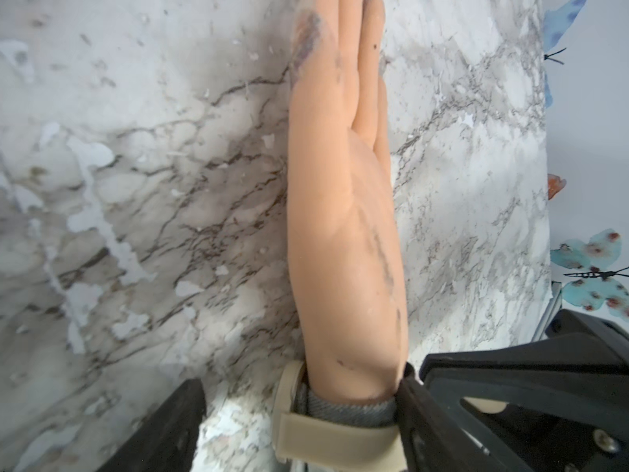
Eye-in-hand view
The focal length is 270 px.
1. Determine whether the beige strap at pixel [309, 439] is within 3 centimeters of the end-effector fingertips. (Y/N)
Y.
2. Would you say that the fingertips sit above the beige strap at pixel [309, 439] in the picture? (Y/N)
Y.
